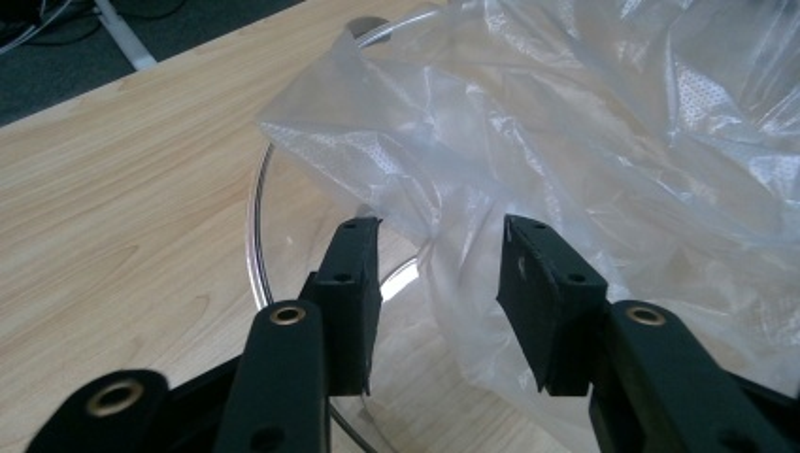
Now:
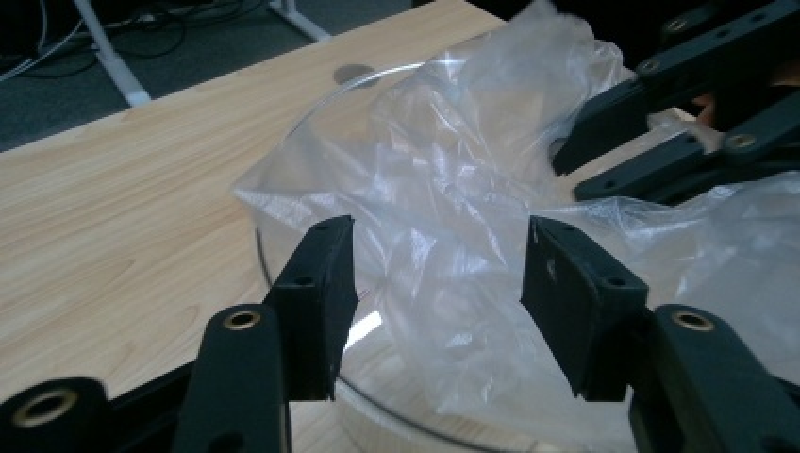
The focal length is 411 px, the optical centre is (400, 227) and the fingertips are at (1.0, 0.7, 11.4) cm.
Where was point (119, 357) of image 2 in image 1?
[128, 353]
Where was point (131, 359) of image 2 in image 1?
[140, 354]
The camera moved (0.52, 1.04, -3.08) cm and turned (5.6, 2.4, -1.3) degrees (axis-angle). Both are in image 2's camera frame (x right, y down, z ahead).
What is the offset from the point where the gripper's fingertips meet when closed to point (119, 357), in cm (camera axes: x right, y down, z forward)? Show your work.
In image 1: (128, 353)
Lens distortion: small
With the camera's turn undone = (128, 353) rotated by (-5.6, -2.4, 1.3) degrees = (89, 396)
Parallax in y = 396 − 357 = 39 px
Pixels from centre = 396 − 227 = 169 px
Depth = (focal length × move down − pixels from centre × move ahead) / parallax = (411 × 1.04 − 169 × (-3.08)) / 39 = (427.44 − (-520.52)) / 39 = 947.96 / 39 = 24.3 cm
Right of the camera ≈ -16.8 cm
Down from the camera ≈ 7.8 cm
From the fingertips = (right, down, depth) − fingertips = (-16.8, 7.8, 24.3) − (1.0, 0.7, 11.4) = (-17.8, 7.1, 12.9) cm
Is that point where the fingertips would close? no
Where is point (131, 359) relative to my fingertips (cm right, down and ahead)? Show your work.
In image 1: (140, 354)
Lens distortion: small
With the camera's turn undone = (140, 354) rotated by (-5.6, -2.4, 1.3) degrees = (102, 397)
Parallax in y = 397 − 359 = 38 px
Pixels from centre = 397 − 227 = 170 px
Depth = (focal length × move down − pixels from centre × move ahead) / parallax = (411 × 1.04 − 170 × (-3.08)) / 38 = (427.44 − (-523.6)) / 38 = 951.04 / 38 = 25.0 cm
Right of the camera ≈ -16.6 cm
Down from the camera ≈ 8.2 cm
From the fingertips = (right, down, depth) − fingertips = (-16.6, 8.2, 25.0) − (1.0, 0.7, 11.4) = (-17.6, 7.5, 13.6) cm
Is that point where the fingertips would close? no
